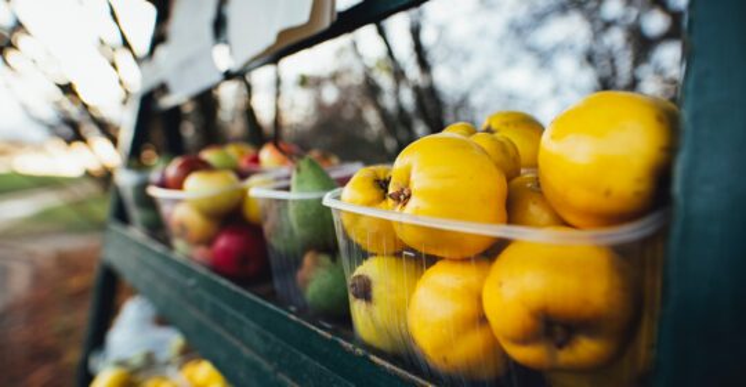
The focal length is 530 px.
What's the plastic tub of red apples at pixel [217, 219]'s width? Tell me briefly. Somewhere near 164 mm.
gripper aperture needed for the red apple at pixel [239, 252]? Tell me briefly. Somewhere near 72 mm.
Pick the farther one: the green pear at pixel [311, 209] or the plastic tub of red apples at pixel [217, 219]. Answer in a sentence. That would be the plastic tub of red apples.
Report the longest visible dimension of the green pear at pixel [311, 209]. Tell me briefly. Roughly 86 mm at its longest.
